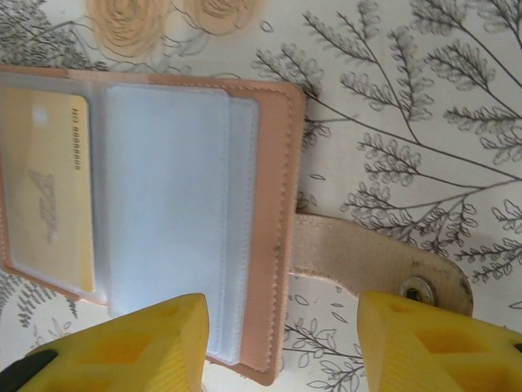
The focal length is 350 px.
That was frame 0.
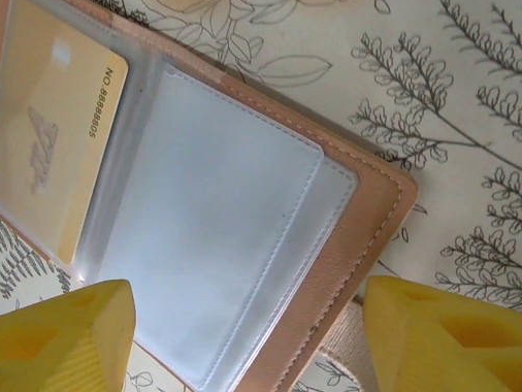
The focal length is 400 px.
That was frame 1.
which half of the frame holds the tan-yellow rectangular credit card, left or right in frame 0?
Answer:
left
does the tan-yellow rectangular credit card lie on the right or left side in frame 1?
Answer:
left
